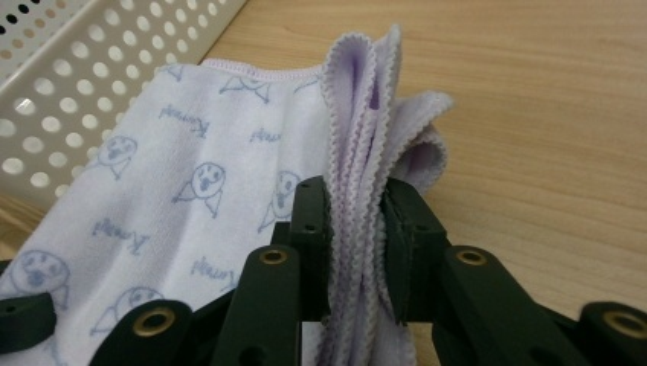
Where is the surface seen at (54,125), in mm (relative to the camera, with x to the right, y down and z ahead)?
(-158, -33, 193)

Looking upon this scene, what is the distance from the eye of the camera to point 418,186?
4.24 inches

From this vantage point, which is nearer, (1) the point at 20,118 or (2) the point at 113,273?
(2) the point at 113,273

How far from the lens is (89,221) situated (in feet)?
0.424

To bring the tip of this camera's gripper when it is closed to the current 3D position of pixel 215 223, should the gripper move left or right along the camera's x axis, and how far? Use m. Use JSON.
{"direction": "left", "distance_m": 0.050}

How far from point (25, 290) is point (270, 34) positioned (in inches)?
8.94

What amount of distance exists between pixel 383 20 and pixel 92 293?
233 millimetres

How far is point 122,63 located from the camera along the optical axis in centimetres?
21.8

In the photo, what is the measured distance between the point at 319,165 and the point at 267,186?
2.4 centimetres

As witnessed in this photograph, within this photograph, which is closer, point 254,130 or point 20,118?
point 254,130

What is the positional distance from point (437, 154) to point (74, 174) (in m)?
0.222

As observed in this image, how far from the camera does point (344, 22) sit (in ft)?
0.813

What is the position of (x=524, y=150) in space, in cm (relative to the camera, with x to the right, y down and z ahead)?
(9.6, -1.5, 15.7)

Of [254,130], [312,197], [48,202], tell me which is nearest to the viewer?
[312,197]

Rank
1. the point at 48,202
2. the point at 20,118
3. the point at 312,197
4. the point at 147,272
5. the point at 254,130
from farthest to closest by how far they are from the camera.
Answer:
the point at 48,202, the point at 20,118, the point at 254,130, the point at 147,272, the point at 312,197

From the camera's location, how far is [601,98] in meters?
0.159

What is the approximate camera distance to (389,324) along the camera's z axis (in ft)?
0.285

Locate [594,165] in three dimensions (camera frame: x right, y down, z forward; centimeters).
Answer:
(11.9, -0.8, 14.4)

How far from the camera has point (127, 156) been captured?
0.153 metres

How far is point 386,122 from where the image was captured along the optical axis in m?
0.089

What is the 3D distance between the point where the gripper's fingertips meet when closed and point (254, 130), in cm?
6.5

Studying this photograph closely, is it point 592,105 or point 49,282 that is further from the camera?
point 592,105

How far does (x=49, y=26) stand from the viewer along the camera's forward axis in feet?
1.101

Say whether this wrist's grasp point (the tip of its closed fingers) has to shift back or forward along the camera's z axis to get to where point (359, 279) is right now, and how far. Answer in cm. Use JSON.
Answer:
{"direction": "back", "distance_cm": 2.8}

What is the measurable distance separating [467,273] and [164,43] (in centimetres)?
25.7

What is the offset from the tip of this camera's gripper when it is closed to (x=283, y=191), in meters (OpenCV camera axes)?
(-0.023, -0.003, 0.006)

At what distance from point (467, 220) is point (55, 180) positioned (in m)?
0.235
